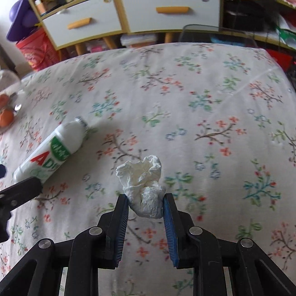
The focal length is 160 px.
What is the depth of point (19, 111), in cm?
26.5
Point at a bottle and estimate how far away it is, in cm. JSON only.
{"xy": [54, 150], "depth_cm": 15.9}
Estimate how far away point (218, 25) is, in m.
0.437
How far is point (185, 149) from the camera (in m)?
0.162
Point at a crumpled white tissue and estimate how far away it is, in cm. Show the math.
Position in the image: (143, 186)
Edge pixels: (136, 162), (150, 218)
Apparent size = sqrt((150 - 136)**2 + (218 - 162)**2) = 58 px
True size ~ 4.6 cm
Depth = focal length * true size / apparent size = 160 * 4.6 / 58 = 12.7 cm
